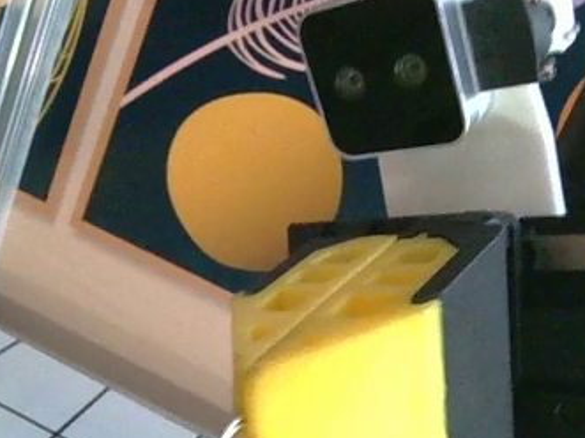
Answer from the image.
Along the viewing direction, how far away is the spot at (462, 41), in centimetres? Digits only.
17.4
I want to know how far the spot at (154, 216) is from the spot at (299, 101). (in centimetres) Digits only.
19.1
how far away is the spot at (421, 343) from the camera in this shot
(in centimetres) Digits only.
12.4
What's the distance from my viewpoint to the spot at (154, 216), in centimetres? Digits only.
72.2
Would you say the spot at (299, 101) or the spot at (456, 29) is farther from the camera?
spot at (299, 101)
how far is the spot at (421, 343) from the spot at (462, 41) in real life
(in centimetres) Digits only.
8.5
